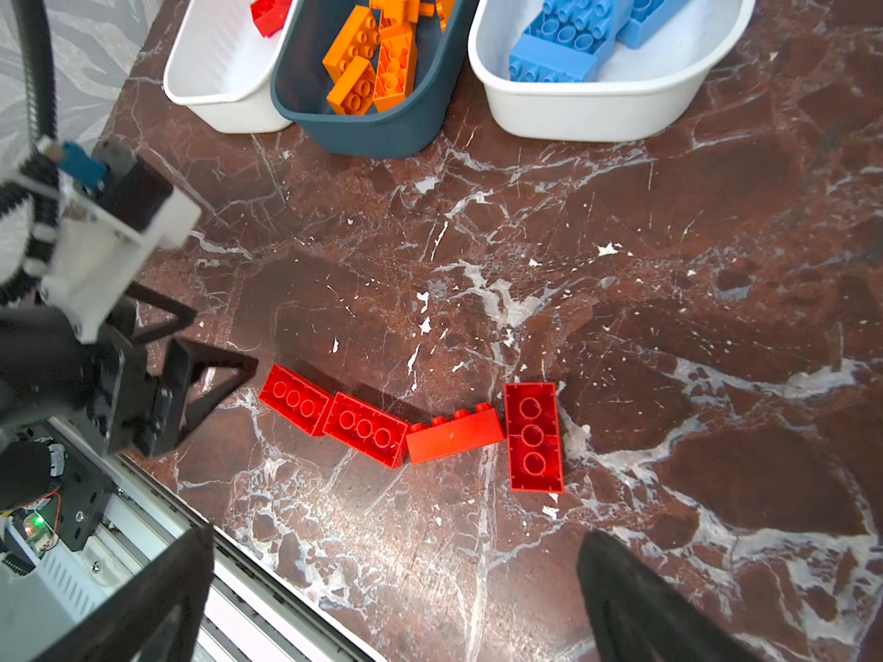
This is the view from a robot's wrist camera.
Prompt: What two moves in the plane at right angles to the fingers would put the TCP in line with the orange brick seen at 357,37?
Response: 0.026 m to the left and 0.165 m up to line up with the orange brick seen at 357,37.

Prompt: how far is the white tub seen at 644,88 away from the gripper tips
Response: Close to 0.272 m.

Prompt: From fingertips to the red lego seen at 534,442, what's the distance?
Response: The fingertips are 0.175 m from the red lego seen at 534,442.

Prompt: how much further forward from the jaw tips to the orange brick seen at 357,37
Response: 0.388 m along the approach axis.

